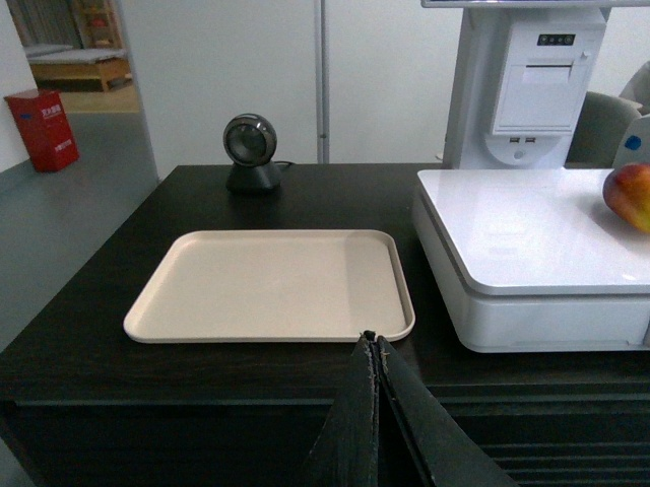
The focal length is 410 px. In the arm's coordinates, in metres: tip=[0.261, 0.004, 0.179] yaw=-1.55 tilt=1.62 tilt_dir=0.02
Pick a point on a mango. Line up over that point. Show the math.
Mango: pixel (630, 196)
Going straight down, the gripper lands: below the picture
Offset right in the picture ≈ 0.294 m
Offset up in the picture ≈ 0.308 m
Picture right, in the arm's axes = (cos(yaw), sin(yaw)) = (cos(-1.55), sin(-1.55)) = (0.021, -1.000)
Picture up, in the arm's axes = (-sin(yaw), cos(yaw)) = (1.000, 0.021)
Move = offset right * picture right + offset up * picture up = 0.294 * (0.021, -1.000) + 0.308 * (1.000, 0.021) = (0.314, -0.288) m
Goal = tip + move = (0.261, 0.004) + (0.314, -0.288) = (0.575, -0.284) m
Length of the move = sqrt(0.314^2 + (-0.288)^2) = 0.426 m
Lined up already (within 0.02 m)? 0.426 >= 0.02, so no
